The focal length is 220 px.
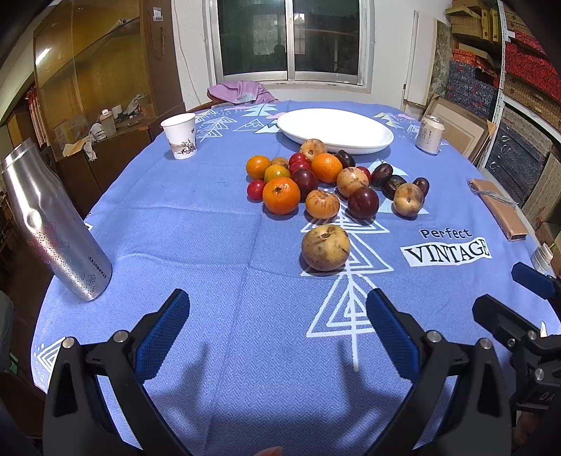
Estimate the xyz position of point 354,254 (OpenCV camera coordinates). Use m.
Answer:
(0.083, 0.025, 0.221)

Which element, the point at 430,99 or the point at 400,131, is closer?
the point at 400,131

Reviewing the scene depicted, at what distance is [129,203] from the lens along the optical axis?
296 millimetres

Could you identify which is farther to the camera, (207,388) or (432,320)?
(432,320)

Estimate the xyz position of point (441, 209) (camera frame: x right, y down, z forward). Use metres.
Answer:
(0.258, -0.034, 0.267)

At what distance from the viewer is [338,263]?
0.190m

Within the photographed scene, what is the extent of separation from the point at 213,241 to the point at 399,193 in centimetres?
24.4

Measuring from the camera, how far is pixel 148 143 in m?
0.959

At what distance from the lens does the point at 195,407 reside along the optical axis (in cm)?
11.7

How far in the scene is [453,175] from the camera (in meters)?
0.341

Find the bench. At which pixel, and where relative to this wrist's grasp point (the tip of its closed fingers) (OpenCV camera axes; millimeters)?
[196, 245], offset (-91, -18, 104)

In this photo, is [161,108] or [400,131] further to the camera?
[161,108]

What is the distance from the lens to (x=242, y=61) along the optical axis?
1242mm

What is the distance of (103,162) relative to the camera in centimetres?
99.4

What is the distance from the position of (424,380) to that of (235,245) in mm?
213

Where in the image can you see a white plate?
(367, 140)

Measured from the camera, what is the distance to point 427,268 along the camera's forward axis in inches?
7.65

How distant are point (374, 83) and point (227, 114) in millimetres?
1282

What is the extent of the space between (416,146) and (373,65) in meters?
1.223
